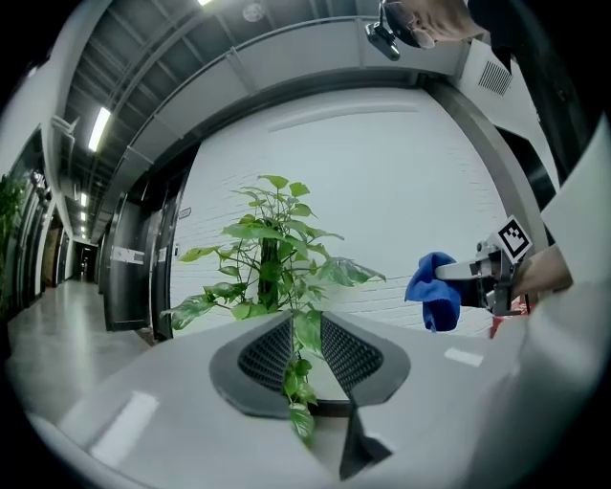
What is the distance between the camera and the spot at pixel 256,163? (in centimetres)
Around 129.7 cm.
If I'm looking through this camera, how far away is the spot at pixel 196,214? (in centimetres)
Around 138.8 cm.
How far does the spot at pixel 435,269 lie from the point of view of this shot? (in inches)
It's 8.3 in away.
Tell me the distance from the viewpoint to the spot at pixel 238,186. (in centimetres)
The depth is 129.1 cm.
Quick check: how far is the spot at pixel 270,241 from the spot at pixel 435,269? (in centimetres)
~63.1 cm
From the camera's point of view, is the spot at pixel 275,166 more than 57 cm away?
Yes.
